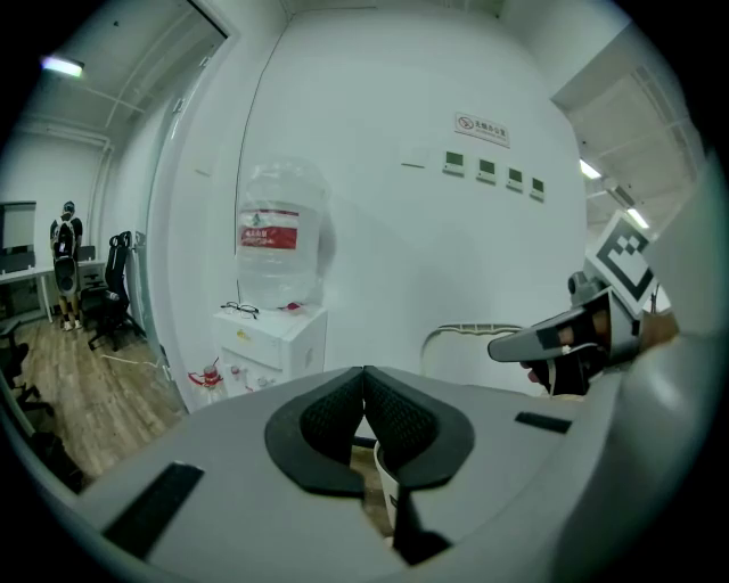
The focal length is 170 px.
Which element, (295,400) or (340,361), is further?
(340,361)

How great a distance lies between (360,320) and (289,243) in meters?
0.381

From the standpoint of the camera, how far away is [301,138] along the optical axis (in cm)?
55.7

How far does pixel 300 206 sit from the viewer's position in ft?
1.364

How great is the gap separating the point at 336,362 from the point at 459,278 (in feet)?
1.972

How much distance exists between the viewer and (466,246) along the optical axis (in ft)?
1.853

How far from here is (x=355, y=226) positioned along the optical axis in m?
0.602

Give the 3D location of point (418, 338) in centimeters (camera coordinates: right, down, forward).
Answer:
(21.3, 19.7, 63.8)

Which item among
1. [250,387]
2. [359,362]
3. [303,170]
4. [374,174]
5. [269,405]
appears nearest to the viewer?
[269,405]

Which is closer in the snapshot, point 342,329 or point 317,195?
point 317,195

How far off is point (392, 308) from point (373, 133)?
681 mm

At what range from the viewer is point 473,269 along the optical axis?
0.574 m

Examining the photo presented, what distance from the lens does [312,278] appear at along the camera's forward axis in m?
0.535

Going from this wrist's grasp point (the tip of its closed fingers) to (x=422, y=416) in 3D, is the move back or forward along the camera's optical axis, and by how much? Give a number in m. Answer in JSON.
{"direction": "back", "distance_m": 0.049}

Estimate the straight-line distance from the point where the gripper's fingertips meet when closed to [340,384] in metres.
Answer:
0.033

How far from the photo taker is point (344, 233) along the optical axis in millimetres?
611

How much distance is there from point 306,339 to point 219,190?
84.6 cm

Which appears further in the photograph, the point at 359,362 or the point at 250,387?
the point at 359,362

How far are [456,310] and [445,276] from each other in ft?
0.457

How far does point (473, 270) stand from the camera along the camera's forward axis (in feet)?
1.885

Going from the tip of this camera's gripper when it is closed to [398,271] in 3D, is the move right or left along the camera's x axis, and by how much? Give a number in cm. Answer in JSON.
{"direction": "right", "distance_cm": 11.5}

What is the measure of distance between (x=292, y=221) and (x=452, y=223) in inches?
20.92

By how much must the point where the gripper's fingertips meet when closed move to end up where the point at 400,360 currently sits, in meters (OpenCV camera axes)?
(0.140, 0.241, 0.551)

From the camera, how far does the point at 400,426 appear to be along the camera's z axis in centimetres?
7.1

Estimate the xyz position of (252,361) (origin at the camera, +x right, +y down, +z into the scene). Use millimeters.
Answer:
(-324, 213, 426)

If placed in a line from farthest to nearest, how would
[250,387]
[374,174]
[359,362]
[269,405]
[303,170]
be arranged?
[359,362], [374,174], [250,387], [303,170], [269,405]

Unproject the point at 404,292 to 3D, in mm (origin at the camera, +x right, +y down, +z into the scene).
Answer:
(150, 13, 617)
